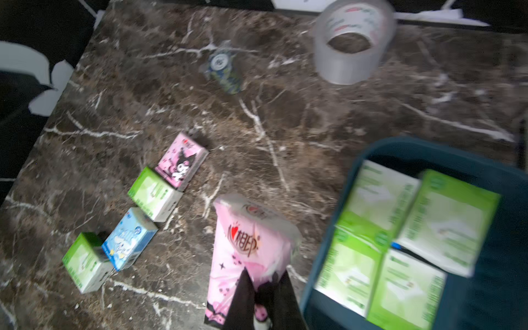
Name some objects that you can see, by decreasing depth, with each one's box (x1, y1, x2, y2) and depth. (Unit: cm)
green tissue pack: [62, 232, 114, 293], 28.8 cm
green tissue pack: [128, 167, 183, 222], 28.2 cm
blue tissue pack: [102, 207, 158, 271], 28.0 cm
clear tape roll: [314, 0, 396, 85], 25.6 cm
green tissue pack: [315, 222, 383, 317], 19.8 cm
green tissue pack: [367, 250, 446, 330], 18.3 cm
green tissue pack: [339, 160, 420, 252], 18.1 cm
green tissue pack: [396, 170, 500, 277], 16.5 cm

